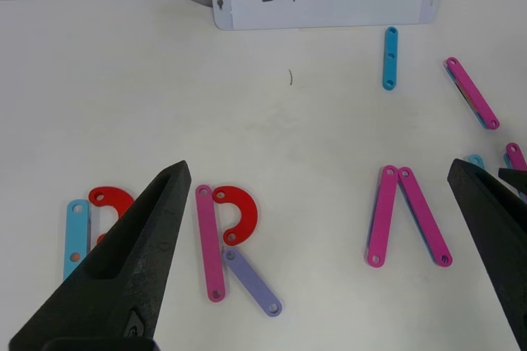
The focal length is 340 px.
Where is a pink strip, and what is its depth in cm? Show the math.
Position in the image: (426, 221)
Endpoints: (401, 168), (446, 266)
Size in the image = √((446 - 401)² + (266 - 168)²) = 108 px
Physical size ≈ 13.1 cm
Distance = focal length × physical size / size in the image = 340 × 13.1 / 108 = 41.2 cm
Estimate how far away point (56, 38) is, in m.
0.447
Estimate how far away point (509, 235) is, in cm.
9.1
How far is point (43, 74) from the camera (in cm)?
42.1
